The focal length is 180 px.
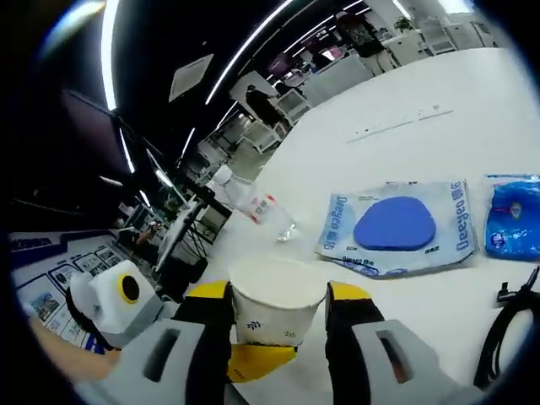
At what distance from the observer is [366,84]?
622mm

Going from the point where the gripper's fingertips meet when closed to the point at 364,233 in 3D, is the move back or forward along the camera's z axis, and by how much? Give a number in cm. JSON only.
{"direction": "forward", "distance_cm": 7.8}

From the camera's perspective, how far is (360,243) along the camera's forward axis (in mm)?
202

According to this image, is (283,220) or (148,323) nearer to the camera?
(148,323)

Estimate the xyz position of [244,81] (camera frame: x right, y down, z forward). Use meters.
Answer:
(-1.056, -3.834, 4.451)

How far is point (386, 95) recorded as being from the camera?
41.6 cm

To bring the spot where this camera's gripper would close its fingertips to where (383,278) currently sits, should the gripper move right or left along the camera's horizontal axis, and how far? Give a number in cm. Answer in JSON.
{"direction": "right", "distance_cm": 10.5}

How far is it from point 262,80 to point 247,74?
0.532 m

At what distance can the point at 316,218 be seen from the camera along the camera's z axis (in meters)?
0.315

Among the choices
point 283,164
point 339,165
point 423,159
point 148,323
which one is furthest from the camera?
point 283,164

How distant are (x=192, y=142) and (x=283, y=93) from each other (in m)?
3.494

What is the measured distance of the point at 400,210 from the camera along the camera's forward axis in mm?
182

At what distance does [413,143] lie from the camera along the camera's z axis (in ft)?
0.778

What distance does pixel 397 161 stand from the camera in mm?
248

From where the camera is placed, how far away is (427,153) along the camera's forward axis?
0.667 feet

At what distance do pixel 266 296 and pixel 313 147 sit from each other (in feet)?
1.749

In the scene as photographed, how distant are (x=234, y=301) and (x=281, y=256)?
227 millimetres

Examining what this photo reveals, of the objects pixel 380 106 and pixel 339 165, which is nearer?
pixel 339 165

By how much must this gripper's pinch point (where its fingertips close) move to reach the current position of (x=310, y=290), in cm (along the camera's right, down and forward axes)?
(0.8, -0.5, -3.2)

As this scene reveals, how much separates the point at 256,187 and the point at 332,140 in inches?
12.42

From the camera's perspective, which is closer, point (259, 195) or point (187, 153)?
point (259, 195)

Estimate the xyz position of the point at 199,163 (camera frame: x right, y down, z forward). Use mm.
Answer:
(-2449, -1305, 5030)

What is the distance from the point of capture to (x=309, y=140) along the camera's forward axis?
61.5 cm

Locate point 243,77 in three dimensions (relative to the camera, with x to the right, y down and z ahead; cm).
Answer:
(-108.3, -397.1, 438.2)

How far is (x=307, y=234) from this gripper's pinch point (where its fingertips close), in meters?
0.179

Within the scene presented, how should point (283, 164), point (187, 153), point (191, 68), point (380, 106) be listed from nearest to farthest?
point (380, 106), point (283, 164), point (191, 68), point (187, 153)

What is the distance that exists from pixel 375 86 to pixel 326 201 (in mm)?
620
